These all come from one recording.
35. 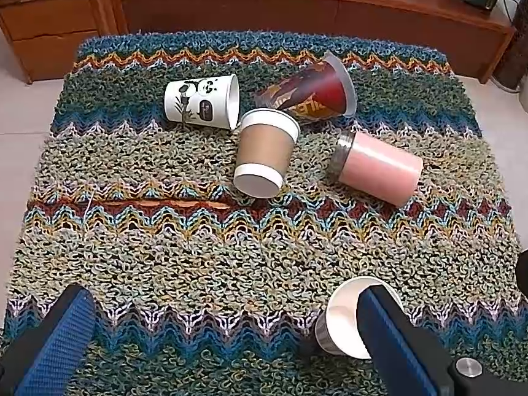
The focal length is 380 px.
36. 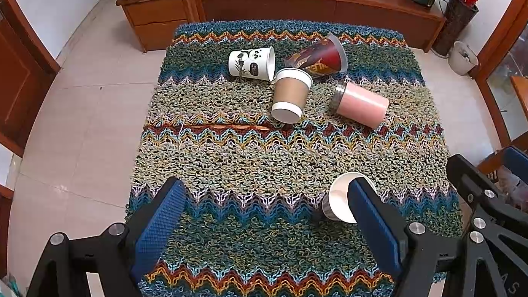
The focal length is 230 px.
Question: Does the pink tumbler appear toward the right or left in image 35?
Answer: right

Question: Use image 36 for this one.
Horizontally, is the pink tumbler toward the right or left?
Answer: right

